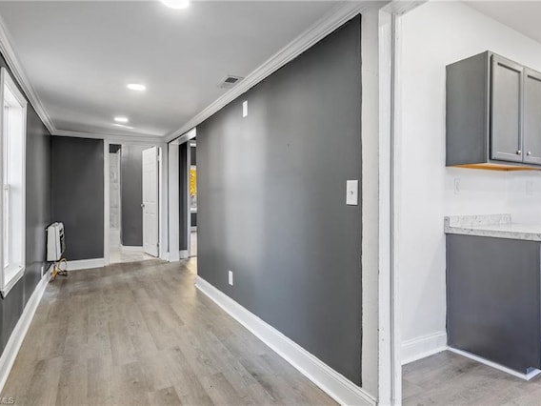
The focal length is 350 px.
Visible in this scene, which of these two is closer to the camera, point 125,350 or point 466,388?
point 466,388

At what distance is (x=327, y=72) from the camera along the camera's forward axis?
2097 millimetres

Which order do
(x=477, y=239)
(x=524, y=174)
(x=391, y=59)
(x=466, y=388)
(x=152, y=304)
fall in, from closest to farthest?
1. (x=391, y=59)
2. (x=466, y=388)
3. (x=477, y=239)
4. (x=524, y=174)
5. (x=152, y=304)

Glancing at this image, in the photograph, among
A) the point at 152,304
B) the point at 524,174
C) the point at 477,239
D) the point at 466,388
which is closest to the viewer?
the point at 466,388

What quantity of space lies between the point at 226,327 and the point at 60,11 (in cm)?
251

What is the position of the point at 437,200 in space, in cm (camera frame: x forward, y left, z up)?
(251, -120, 2)

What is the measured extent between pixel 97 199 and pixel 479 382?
5.60 meters

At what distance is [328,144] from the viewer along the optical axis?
209 cm

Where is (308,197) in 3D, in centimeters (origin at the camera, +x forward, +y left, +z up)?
(228, -24, 3)

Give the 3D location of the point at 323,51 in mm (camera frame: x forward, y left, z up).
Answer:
(2132, -321, 914)

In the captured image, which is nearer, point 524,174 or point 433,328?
point 433,328

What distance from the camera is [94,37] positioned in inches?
87.6

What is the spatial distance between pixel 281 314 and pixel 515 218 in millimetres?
2222

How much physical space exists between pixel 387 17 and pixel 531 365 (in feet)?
7.17

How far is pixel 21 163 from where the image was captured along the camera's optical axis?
3087 mm

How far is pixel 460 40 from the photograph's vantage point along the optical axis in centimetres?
262

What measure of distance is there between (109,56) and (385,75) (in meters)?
1.94

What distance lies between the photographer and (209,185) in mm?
4063

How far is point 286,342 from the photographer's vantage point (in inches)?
98.2

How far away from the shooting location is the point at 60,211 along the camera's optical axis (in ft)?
18.2

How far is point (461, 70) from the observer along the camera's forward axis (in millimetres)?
2475

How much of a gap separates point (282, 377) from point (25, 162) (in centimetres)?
286
